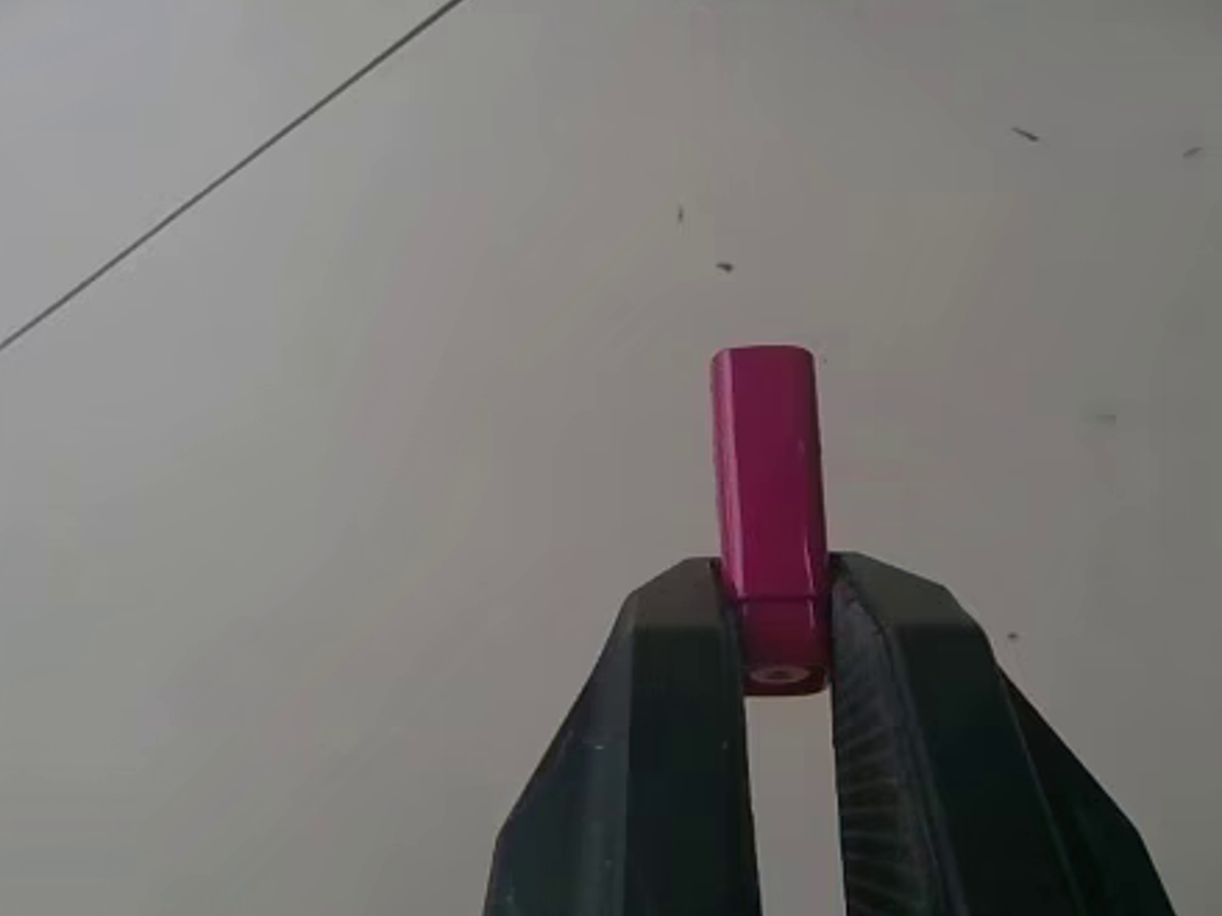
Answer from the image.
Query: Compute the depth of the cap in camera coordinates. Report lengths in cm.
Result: 9.8
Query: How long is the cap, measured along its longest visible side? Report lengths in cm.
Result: 3.2
